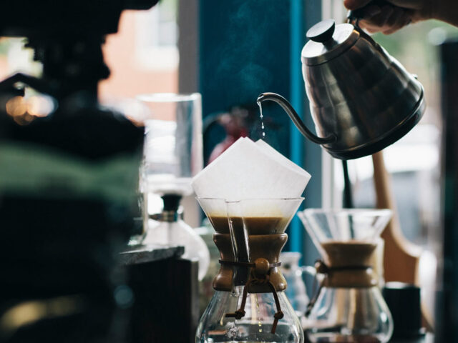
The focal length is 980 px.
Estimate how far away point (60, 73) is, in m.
0.936
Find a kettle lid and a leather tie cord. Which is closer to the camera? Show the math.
Kettle lid: at (328, 41), depth ≈ 130.9 cm
Leather tie cord: at (257, 279), depth ≈ 115.7 cm
Depths: 115.7 < 130.9
Closer to the camera: leather tie cord
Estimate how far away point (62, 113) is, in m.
0.914
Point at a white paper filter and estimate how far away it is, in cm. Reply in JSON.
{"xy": [250, 174], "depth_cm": 117.9}
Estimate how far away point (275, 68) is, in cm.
201.8
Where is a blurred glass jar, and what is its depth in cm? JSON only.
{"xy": [171, 142], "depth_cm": 153.7}
